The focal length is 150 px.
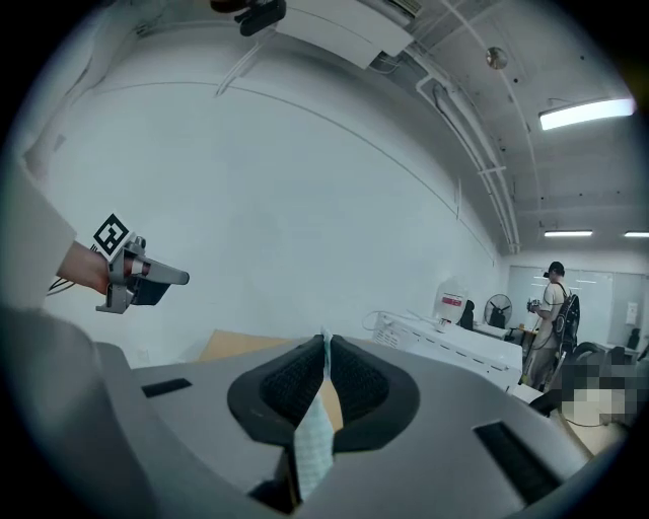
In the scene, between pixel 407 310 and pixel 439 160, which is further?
pixel 439 160

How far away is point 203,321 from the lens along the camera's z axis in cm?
63.6

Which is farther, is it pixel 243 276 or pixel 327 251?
pixel 327 251

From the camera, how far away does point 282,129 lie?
2.460 ft

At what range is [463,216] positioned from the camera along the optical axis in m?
1.670

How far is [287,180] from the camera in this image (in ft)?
2.585

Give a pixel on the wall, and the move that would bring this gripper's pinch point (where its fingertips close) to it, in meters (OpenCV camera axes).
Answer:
(305, 204), offset (-0.115, -0.374, 0.730)

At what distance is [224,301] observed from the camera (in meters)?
0.686

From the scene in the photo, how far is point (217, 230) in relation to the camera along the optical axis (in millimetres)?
662

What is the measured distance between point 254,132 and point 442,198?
1874 millimetres

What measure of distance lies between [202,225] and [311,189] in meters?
0.622

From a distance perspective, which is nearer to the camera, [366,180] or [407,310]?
[366,180]

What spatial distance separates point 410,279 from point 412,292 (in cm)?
12.7

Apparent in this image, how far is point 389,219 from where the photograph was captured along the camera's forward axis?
1090mm

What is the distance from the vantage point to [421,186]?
4.111 feet

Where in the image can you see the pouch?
(312,447)

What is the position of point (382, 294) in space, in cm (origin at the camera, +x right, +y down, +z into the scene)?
(41.3, 25.2, 109.0)

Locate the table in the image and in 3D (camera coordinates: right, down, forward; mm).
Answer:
[244,346], at (-333, 346, 530)

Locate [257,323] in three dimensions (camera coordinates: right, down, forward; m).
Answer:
(-0.378, 0.342, 0.752)

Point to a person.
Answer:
[553, 305]

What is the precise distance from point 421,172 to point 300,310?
1.633 metres
